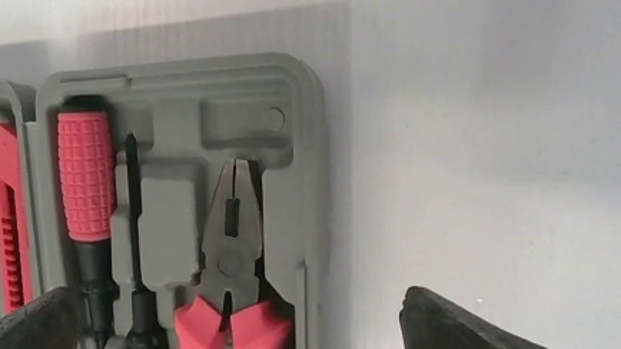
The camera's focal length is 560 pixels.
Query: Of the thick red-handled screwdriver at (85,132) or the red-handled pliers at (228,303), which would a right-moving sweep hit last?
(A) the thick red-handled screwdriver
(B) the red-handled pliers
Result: B
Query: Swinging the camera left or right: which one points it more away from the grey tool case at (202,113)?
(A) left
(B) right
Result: B
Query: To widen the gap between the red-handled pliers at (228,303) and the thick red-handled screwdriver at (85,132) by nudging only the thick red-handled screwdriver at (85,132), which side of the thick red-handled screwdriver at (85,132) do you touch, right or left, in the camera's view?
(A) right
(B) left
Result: A
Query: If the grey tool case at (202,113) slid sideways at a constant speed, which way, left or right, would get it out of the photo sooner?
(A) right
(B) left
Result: B
